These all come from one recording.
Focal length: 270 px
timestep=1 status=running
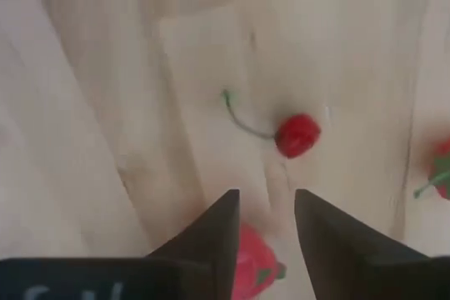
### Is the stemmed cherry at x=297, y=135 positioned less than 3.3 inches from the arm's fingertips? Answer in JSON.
{"answer": true}

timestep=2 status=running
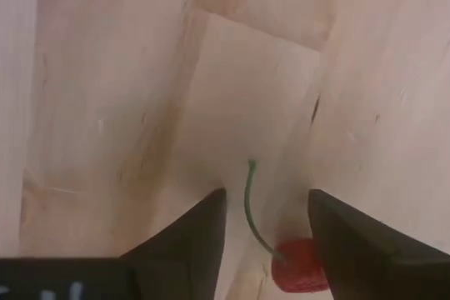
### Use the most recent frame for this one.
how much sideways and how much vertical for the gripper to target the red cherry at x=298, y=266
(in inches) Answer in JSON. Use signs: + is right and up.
{"right_in": 0.4, "up_in": -0.9}

